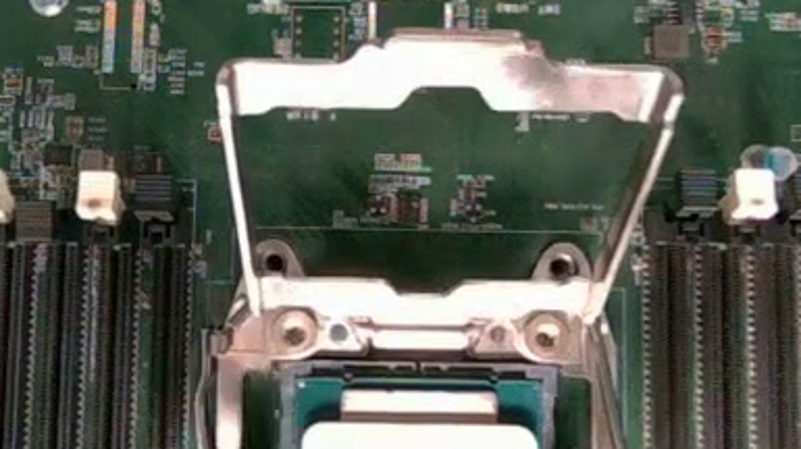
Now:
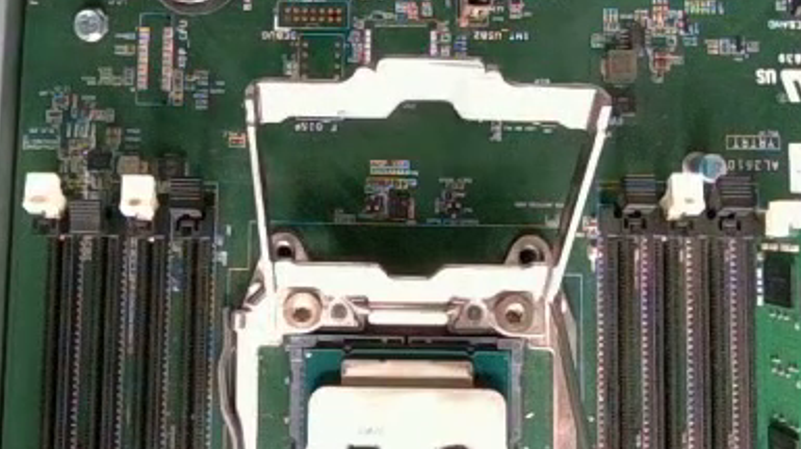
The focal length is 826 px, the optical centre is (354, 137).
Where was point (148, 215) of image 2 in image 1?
[111, 218]
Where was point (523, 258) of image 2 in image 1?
[554, 270]
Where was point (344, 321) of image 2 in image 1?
[344, 344]
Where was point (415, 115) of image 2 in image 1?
[429, 102]
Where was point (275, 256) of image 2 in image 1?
[263, 268]
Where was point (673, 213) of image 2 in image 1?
[737, 216]
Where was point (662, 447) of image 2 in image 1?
out of view
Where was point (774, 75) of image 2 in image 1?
out of view
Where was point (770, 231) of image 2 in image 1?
out of view
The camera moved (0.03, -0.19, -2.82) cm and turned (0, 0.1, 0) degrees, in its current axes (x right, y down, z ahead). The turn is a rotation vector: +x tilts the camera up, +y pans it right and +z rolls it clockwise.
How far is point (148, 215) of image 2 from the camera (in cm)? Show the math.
Match in image 1: (111, 218)
Lens distortion: small
Corrected for the turn = (111, 218) rotated by (0, -0.1, 0) degrees = (109, 218)
Shift in x = 109 - 148 = -39 px
Pixels from centre = 109 - 354 = -245 px
Depth = (focal length * move right - pixels from centre * move ahead) / shift = (826 * 0.03 - (-245) * (-2.82)) / (-39) = (24.78 - 690.9) / (-39) = -666.12 / (-39) = 17.1 cm
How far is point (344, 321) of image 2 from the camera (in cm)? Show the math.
Match in image 1: (344, 344)
Lens distortion: small
Corrected for the turn = (344, 344) rotated by (0, -0.1, 0) degrees = (343, 344)
Shift in y = 344 - 321 = 23 px
Pixels from centre = 344 - 137 = 207 px
Depth = (focal length * move down - pixels from centre * move ahead) / shift = (826 * (-0.19) - 207 * (-2.82)) / 23 = (-156.94 - (-583.74)) / 23 = 426.8 / 23 = 18.6 cm
